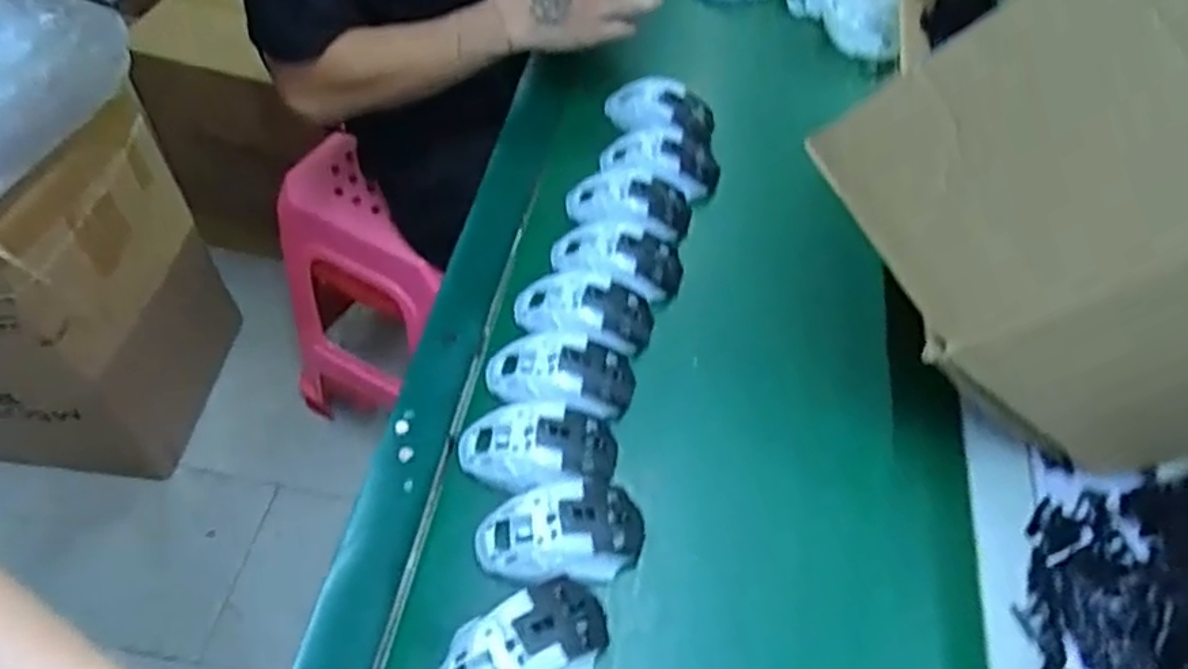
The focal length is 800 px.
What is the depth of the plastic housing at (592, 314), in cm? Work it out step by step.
Edges: (518, 294), (654, 325)
Real size ~ 11.8 cm
Size in pixels = sqrt((654 - 518)**2 + (325 - 294)**2) = 139 px
Depth = focal length * real size / size in pixels = 800 * 11.8 / 139 = 67.9 cm
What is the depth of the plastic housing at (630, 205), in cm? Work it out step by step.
Edges: (567, 193), (691, 220)
Real size ~ 11.9 cm
Size in pixels = sqrt((691 - 567)**2 + (220 - 193)**2) = 127 px
Depth = focal length * real size / size in pixels = 800 * 11.9 / 127 = 75.0 cm
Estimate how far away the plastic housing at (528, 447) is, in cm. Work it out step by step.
Edges: (457, 457), (612, 433)
Real size ~ 11.8 cm
Size in pixels = sqrt((612 - 457)**2 + (457 - 433)**2) = 157 px
Depth = focal length * real size / size in pixels = 800 * 11.8 / 157 = 60.1 cm
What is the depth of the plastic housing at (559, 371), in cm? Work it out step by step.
Edges: (487, 363), (635, 388)
Real size ~ 11.9 cm
Size in pixels = sqrt((635 - 487)**2 + (388 - 363)**2) = 150 px
Depth = focal length * real size / size in pixels = 800 * 11.9 / 150 = 63.5 cm
